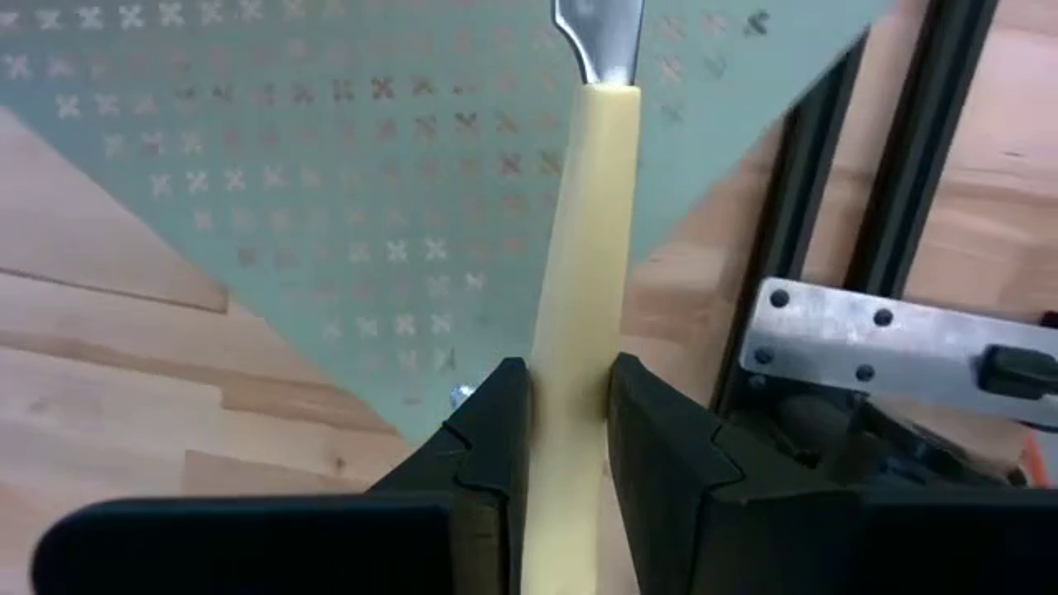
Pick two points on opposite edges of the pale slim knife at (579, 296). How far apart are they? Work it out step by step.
Actual span ~ 1.5 cm
Opposite edges: (542, 294), (621, 300)
Span in the image = sqrt((621 - 542)**2 + (300 - 294)**2) = 79 px
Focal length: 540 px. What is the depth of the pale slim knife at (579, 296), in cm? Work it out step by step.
Distance = focal length * actual span / span in the image = 540 * 1.5 / 79 = 10.3 cm
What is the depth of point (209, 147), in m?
0.154
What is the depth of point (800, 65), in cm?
14.6
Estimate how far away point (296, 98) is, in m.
0.150
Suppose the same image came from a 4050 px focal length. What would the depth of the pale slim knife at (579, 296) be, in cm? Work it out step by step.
Distance = focal length * actual span / span in the image = 4050 * 1.5 / 79 = 76.9 cm
